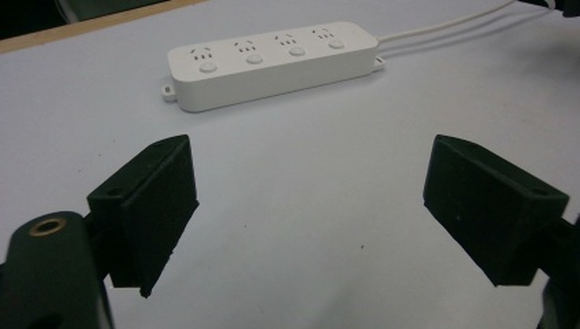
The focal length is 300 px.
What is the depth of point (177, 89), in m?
0.25
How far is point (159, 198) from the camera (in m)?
0.08
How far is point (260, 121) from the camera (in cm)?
25.6
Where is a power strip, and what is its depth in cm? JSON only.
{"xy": [274, 65], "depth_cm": 26.3}
